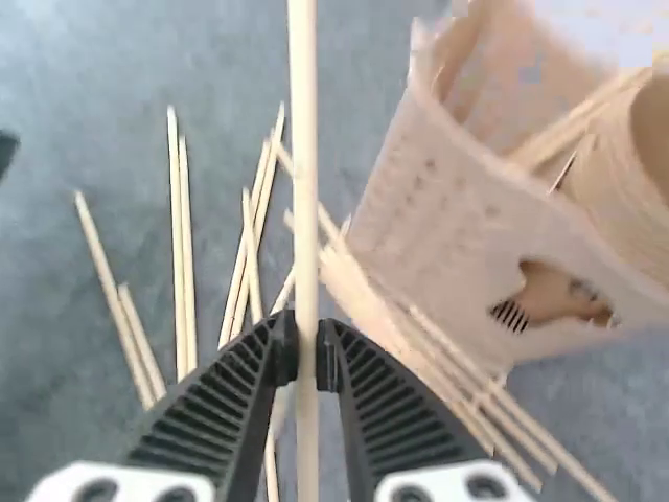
(1) What's the depth to the basket at pixel (450, 241)? A rough figure will do. Reply in plain English.
Solution: Approximately 234 millimeters.
(2) Give me the range from the camera to the point at (168, 203). A rough figure will do. Reply in plain English.
Solution: I'd say 299 millimeters.
(3) The point at (180, 317) is further than the point at (406, 454) by how much? A rough figure will do. Reply in plain English.
Solution: Roughly 191 millimeters farther from the camera.
(4) How far back from the lens is the point at (25, 374)? A rough figure will do. Reply in plain English.
Solution: Around 255 millimeters.
(5) Check whether the distance from the camera to the point at (151, 324) is below 180 millimeters. (yes/no)
Solution: no
(6) What's the camera depth reading for the point at (538, 274)? A rough figure will do. Reply in plain English.
Solution: Depth: 214 millimeters.
(7) Say how far the basket at pixel (450, 241) is from the point at (180, 317). A rough figure will do. Reply in plain English.
Solution: Roughly 160 millimeters.
(8) If you stretched a string from the point at (168, 203) straight to the point at (25, 374), how long would it be? A rough figure will do. Reply in plain English.
Solution: It's about 123 millimeters.
